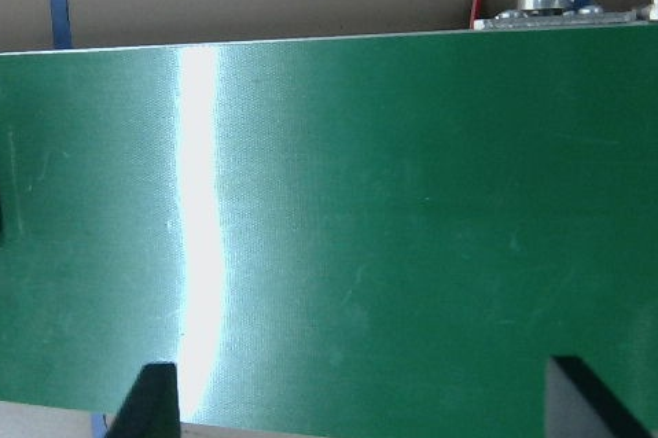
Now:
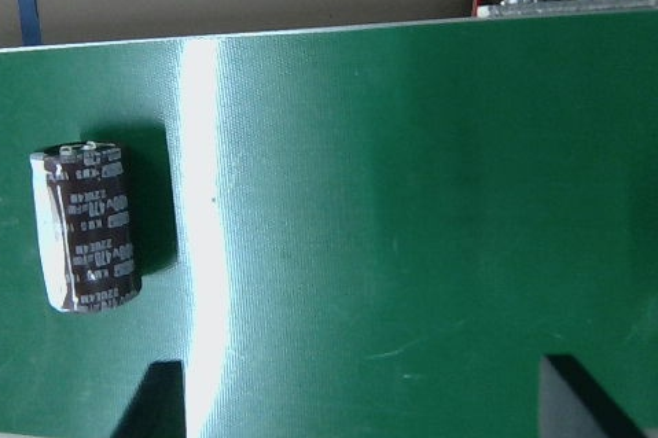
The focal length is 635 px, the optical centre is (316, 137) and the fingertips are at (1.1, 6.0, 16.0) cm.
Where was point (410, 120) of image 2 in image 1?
[406, 121]
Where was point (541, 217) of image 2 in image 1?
[533, 211]
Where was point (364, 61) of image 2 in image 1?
[368, 67]
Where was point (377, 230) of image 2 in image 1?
[372, 221]
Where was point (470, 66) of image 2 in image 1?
[465, 73]
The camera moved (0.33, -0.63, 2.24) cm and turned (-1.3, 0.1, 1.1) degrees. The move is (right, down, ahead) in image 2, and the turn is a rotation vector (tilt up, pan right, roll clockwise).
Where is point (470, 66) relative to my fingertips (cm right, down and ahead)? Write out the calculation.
In image 1: (465, 73)
Lens distortion: small, but the shift is too small to rely on once the turn is undone
Estimated depth ≈ 18.8 cm
Right of the camera = (x - centre x) * depth / focal length = (470 - 316) * 18.8 / 635 = 4.6 cm
Down from the camera = (y - centre y) * depth / focal length = (66 - 137) * 18.8 / 635 = -2.1 cm
Offset = (right, down, depth) - fingertips = (4.6, -2.1, 18.8) - (1.1, 6.0, 16.0) = (3.5, -8.1, 2.8) cm
Between the fingers? no
